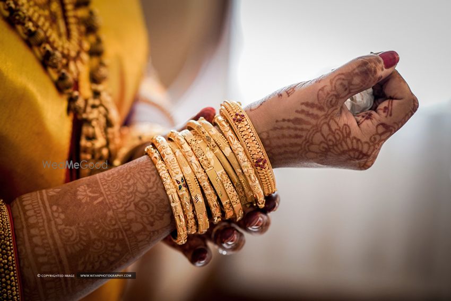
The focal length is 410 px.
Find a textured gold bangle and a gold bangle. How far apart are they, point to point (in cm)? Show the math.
Textured gold bangle: at (177, 181), depth ≈ 25.1 cm
Gold bangle: at (171, 196), depth ≈ 24.8 cm
Difference across the image ≈ 1.0 cm
Depth difference = 25.1 − 24.8 = 0.3 cm
Distance = √(difference across the image² + depth difference²) = √(1.0² + 0.3²) = 1.0 cm
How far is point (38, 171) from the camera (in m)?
0.29
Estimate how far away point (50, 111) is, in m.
0.30
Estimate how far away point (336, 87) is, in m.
0.24
